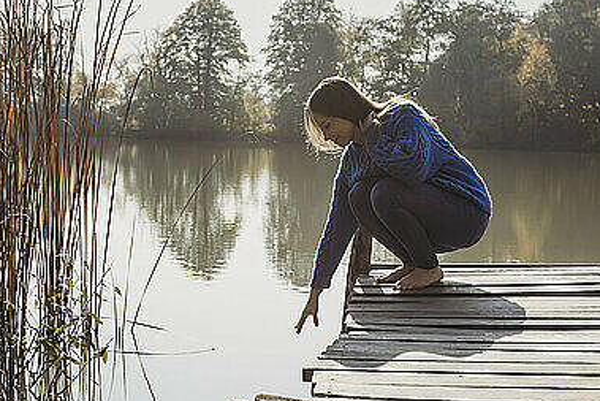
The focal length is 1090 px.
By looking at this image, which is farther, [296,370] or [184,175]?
[184,175]

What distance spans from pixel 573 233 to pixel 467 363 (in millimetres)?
6415

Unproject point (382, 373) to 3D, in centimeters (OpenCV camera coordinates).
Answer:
(17, 36, 228)

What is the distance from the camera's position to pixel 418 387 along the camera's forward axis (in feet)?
7.16

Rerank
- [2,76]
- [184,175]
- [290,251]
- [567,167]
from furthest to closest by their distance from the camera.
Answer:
[567,167] → [184,175] → [290,251] → [2,76]

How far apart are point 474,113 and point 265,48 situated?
4.83 m

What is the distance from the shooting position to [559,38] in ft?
75.5

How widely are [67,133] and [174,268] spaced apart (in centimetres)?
344

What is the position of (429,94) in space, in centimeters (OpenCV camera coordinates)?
(276, -225, 2310)

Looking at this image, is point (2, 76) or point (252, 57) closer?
point (2, 76)

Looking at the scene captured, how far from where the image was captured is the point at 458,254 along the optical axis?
7431mm

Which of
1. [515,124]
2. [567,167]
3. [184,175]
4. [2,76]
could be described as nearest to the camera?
[2,76]

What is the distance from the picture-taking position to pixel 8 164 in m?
2.92

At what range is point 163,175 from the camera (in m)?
13.2

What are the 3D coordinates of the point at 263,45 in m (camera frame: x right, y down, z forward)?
(-0.81, -3.44, 24.11)

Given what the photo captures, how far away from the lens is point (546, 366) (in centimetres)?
237

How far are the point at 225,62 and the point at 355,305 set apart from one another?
20.3m

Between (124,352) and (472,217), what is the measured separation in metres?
1.55

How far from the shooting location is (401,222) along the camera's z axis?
313cm

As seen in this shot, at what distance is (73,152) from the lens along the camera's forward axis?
3.46m

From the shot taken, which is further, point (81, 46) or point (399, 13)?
point (399, 13)

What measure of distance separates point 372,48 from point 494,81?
2.82m

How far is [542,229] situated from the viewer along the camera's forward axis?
8.84m
